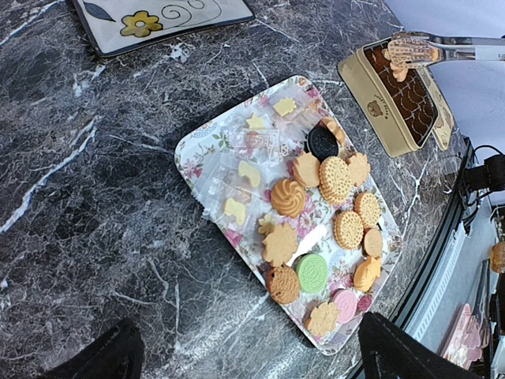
Question: What is the 3D position of the golden cookie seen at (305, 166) relative to the camera, given as x, y, z in inches with axes x right, y up, z backward?
Answer: 2.6, 1.0, -11.3

